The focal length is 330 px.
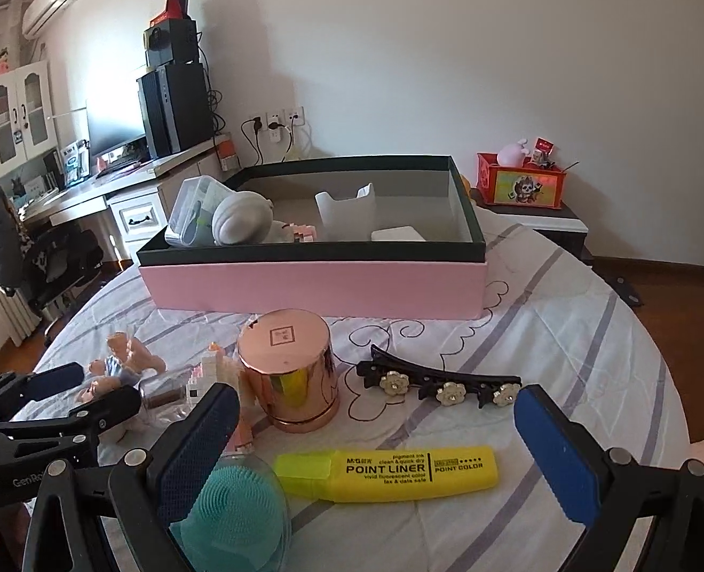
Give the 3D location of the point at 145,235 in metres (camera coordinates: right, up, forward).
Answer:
(-0.777, 0.191, 1.050)

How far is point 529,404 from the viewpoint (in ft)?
0.288

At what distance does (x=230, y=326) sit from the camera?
0.238 m

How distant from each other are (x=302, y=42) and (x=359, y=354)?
136.0 cm

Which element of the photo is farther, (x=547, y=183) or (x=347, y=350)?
(x=547, y=183)

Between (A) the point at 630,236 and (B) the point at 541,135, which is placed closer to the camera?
(B) the point at 541,135

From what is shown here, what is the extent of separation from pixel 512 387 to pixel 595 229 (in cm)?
164.8

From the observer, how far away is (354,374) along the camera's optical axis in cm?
19.0

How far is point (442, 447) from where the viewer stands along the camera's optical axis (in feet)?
0.466

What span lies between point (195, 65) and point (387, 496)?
1.516 meters

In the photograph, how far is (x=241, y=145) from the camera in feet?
4.378

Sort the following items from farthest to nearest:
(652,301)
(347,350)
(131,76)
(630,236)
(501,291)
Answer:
(630,236) > (652,301) > (131,76) > (501,291) > (347,350)

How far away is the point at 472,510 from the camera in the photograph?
4.41 inches

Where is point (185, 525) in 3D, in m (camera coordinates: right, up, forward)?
(-0.064, -0.087, 0.086)

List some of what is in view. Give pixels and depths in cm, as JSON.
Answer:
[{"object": "pink box", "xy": [316, 283], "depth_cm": 22.3}, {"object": "yellow highlighter", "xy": [389, 472], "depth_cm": 12.6}]

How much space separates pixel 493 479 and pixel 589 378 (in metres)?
0.095

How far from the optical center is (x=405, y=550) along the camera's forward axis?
0.103 meters

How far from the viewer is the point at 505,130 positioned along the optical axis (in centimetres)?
114.9
